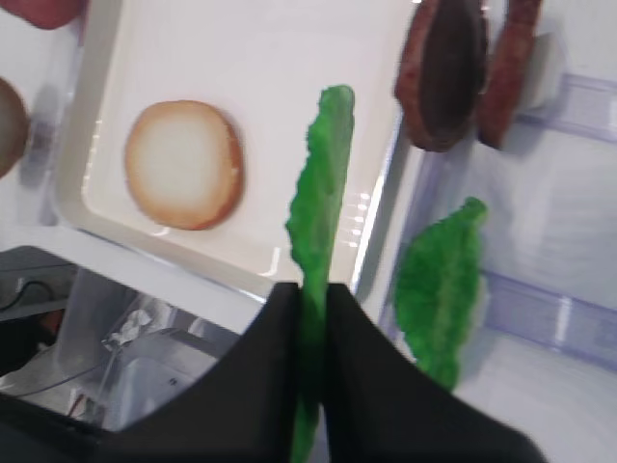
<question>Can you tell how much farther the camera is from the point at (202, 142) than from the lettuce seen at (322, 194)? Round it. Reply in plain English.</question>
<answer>The extra depth of the point at (202, 142) over the lettuce seen at (322, 194) is 9 inches.</answer>
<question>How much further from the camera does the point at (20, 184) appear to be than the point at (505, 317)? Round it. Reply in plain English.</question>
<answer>The offset in depth of the point at (20, 184) relative to the point at (505, 317) is 5 inches.</answer>
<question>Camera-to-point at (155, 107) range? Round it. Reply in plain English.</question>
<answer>In camera coordinates, the point at (155, 107) has a depth of 14 inches.</answer>
